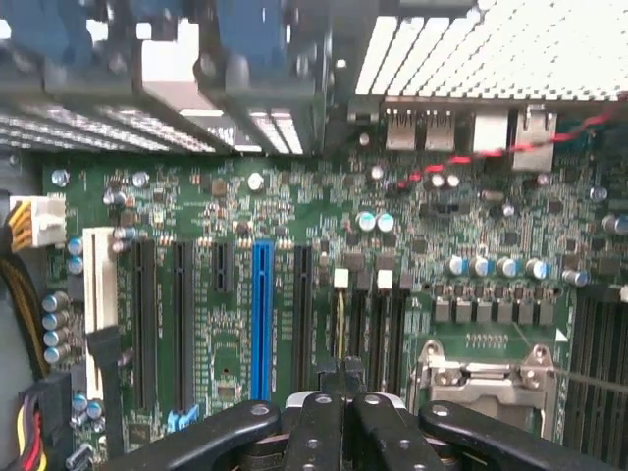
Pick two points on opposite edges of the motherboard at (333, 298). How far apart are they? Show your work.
True span ≈ 27.1 cm
Edge pixels: (45, 307), (575, 292)
Span in pixels = √((575 - 45)² + (307 - 292)²) = 530 px
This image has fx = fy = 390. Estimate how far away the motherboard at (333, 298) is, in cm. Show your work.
Depth = focal length · true span / span in pixels = 390 · 27.1 / 530 = 19.9 cm
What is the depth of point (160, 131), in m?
0.136
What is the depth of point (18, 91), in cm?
8.8
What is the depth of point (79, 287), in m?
0.196
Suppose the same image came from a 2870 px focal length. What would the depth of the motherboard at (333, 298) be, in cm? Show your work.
Depth = focal length · true span / span in pixels = 2870 · 27.1 / 530 = 146.7 cm
